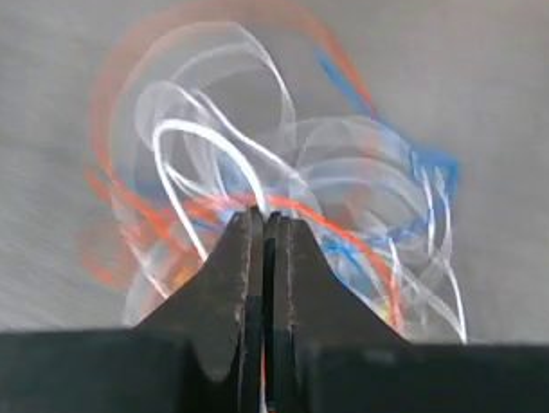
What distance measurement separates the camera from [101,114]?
402mm

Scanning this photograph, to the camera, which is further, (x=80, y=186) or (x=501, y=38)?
(x=80, y=186)

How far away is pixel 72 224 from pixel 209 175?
3.41 inches

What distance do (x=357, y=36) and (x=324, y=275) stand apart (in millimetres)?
275

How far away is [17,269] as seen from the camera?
41.1 centimetres

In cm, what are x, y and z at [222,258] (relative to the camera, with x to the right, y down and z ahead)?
(-0.8, 0.8, 11.5)

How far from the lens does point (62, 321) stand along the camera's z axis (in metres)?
0.40

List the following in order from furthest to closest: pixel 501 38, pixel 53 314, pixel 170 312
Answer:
pixel 53 314, pixel 501 38, pixel 170 312

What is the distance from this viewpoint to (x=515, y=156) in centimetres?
33.5

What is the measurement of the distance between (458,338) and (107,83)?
0.772 ft

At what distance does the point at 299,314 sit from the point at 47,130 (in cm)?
35.3

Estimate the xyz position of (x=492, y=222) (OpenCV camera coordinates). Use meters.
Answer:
(0.104, 0.007, 0.336)

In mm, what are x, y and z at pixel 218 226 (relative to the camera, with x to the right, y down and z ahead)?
(-30, 10, 379)

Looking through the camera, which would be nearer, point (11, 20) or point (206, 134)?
point (206, 134)

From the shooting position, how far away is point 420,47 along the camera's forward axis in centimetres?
35.2

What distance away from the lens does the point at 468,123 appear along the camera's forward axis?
1.123 feet

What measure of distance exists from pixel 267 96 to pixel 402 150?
0.08m

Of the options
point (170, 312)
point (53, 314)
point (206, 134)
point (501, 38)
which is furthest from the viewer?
point (53, 314)

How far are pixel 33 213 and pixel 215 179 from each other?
4.47 inches

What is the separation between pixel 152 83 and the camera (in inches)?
15.53

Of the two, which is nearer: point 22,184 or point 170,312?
point 170,312

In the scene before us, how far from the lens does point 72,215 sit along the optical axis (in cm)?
40.3

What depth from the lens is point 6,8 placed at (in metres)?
0.43
